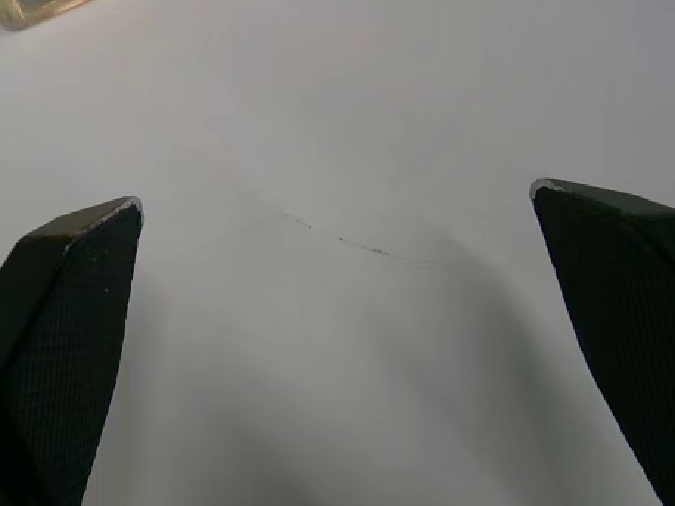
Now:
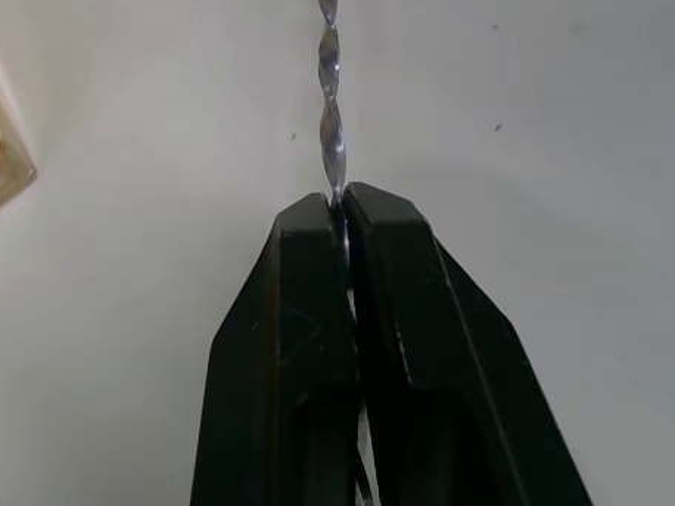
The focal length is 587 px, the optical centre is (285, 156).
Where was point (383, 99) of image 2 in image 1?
out of view
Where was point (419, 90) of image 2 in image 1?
out of view
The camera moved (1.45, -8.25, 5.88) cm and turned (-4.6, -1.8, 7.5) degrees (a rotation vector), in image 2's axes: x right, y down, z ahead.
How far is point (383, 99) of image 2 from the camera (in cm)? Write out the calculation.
In image 1: out of view, so can't triangulate
Estimated depth ≈ 13.1 cm
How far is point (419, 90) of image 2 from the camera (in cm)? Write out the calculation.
In image 1: out of view, so can't triangulate
Estimated depth ≈ 13.0 cm
